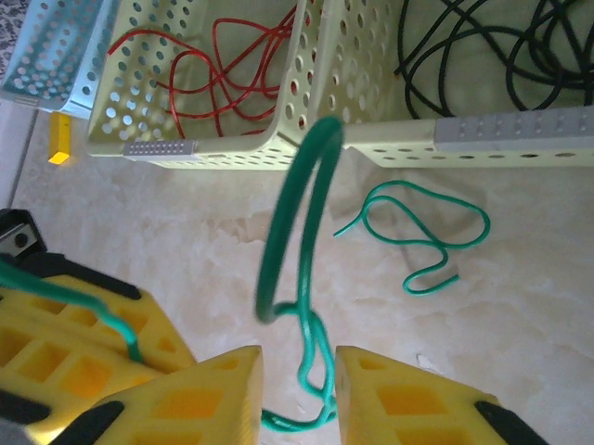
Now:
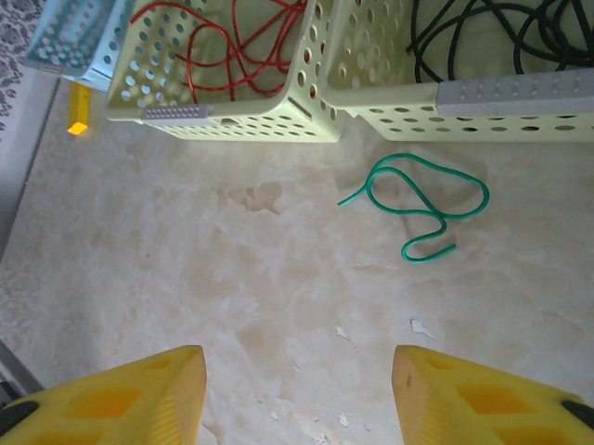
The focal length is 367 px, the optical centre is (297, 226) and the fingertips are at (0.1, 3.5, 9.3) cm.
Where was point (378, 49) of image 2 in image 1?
[366, 76]
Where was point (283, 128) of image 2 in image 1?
[272, 158]
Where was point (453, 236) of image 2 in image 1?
[455, 266]
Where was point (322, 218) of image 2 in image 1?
[318, 249]
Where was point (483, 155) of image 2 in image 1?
[480, 181]
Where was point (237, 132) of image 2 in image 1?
[224, 162]
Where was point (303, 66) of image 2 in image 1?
[290, 98]
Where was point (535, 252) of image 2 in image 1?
[541, 281]
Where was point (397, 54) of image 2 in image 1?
[386, 78]
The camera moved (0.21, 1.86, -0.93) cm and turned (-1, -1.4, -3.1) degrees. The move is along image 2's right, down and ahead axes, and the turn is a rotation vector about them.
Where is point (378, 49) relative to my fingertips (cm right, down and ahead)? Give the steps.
In image 1: (366, 76)
Lens distortion: small
Without the rotation = (366, 76) rotated by (1, 1.4, 3.1) degrees = (384, 72)
Disparity in y = 72 - 49 = 23 px
Pixels from centre = 72 - 226 = -154 px
Depth = (focal length * move down - pixels from centre * move ahead) / disparity = (367 * 1.86 - (-154) * (-0.93)) / 23 = (682.62 - 143.22) / 23 = 539.4 / 23 = 23.5 cm
Right of the camera: about 5.2 cm
Down from the camera: about -11.5 cm
From the fingertips = (right, down, depth) - fingertips = (5.2, -11.5, 23.5) - (0.1, 3.5, 9.3) = (5.1, -15.0, 14.2) cm
Is that point where the fingertips would close? no
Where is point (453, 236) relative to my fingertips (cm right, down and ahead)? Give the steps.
In image 1: (455, 266)
Lens distortion: small
Without the rotation = (455, 266) rotated by (1, 1.4, 3.1) degrees = (463, 269)
Disparity in y = 269 - 236 = 33 px
Pixels from centre = 269 - 226 = 43 px
Depth = (focal length * move down - pixels from centre * move ahead) / disparity = (367 * 1.86 - 43 * (-0.93)) / 33 = (682.62 - (-39.99)) / 33 = 722.61 / 33 = 21.9 cm
Right of the camera = (x - centre x) * depth / focal length = (453 - 297) * 21.9 / 367 = 9.3 cm
Down from the camera = (y - centre y) * depth / focal length = (236 - 226) * 21.9 / 367 = 0.6 cm
From the fingertips = (right, down, depth) - fingertips = (9.3, 0.6, 21.9) - (0.1, 3.5, 9.3) = (9.2, -2.9, 12.6) cm
Is that point where the fingertips would close? no
